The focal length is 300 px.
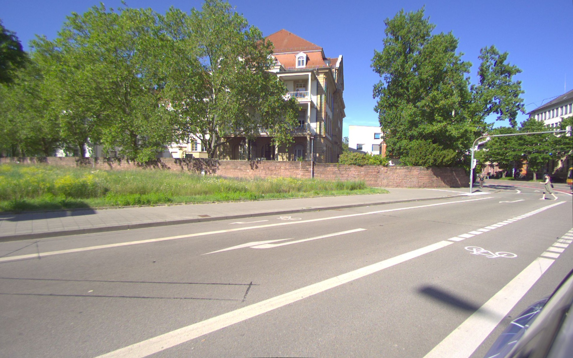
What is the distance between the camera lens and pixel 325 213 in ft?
38.2

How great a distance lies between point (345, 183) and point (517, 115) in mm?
22610

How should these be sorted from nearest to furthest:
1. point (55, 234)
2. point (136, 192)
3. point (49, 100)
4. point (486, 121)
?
point (55, 234), point (136, 192), point (486, 121), point (49, 100)

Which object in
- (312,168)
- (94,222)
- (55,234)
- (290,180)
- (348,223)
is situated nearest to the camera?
(55,234)

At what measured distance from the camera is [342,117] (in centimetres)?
6564

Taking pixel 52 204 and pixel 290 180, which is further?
pixel 290 180

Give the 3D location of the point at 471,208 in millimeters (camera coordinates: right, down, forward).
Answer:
(9045, 1513, 14200)

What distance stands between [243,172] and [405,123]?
21.5 m

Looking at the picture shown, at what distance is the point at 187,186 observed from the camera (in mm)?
14475

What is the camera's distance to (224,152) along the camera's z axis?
151 ft

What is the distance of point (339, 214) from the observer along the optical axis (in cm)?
1143

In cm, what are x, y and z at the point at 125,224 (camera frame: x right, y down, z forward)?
(-422, 127, 796)

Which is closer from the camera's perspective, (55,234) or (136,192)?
(55,234)

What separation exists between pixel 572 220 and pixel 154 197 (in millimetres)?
15524

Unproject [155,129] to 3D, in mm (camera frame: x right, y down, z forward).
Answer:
(-13288, -4644, 30812)

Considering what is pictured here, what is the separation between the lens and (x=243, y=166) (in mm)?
31453

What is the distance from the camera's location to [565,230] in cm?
860

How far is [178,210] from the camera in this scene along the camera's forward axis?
10377 millimetres

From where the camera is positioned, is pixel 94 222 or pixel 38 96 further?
pixel 38 96

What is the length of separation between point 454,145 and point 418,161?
13.1 ft

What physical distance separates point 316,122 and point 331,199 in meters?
28.0

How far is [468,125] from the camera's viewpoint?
30032 millimetres

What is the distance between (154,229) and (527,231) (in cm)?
1037
